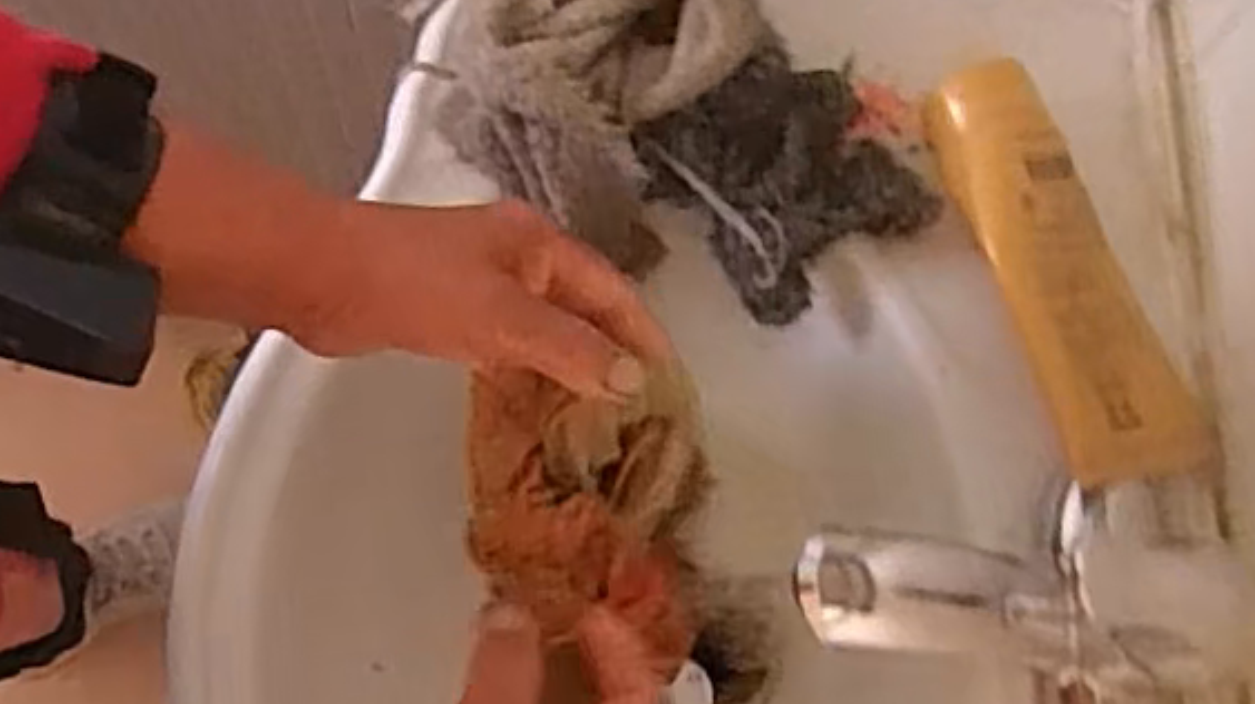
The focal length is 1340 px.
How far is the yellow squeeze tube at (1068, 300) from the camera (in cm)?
54.6
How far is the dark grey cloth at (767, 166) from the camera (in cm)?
57.9
